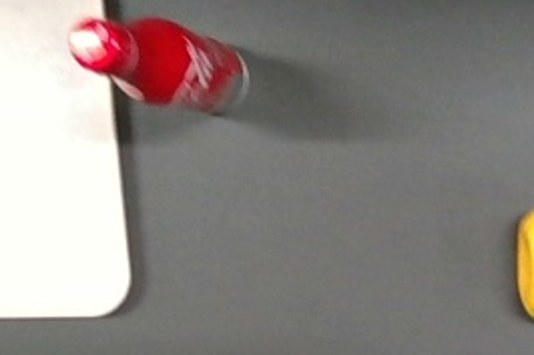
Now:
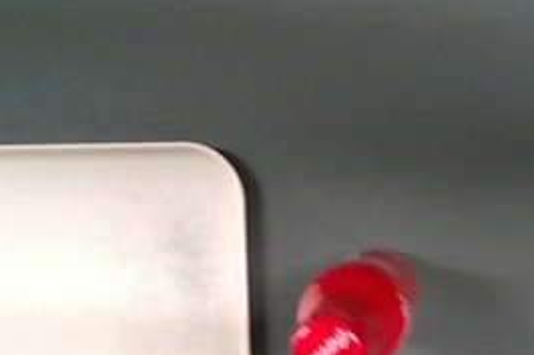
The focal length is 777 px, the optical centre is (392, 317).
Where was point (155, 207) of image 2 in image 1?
[37, 15]
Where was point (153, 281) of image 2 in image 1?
[40, 77]
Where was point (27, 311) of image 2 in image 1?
out of view
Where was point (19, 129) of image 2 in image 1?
out of view
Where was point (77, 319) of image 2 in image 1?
out of view
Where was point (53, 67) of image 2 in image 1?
out of view
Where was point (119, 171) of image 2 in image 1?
out of view
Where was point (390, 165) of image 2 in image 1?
out of view
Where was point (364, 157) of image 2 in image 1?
out of view
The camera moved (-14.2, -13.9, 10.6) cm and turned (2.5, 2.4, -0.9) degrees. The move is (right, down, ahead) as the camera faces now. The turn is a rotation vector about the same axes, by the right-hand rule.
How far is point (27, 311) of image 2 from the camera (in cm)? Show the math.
In image 1: out of view, so can't triangulate
Depth ≈ 47.7 cm
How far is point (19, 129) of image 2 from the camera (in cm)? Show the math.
In image 1: out of view, so can't triangulate
Depth ≈ 46.0 cm
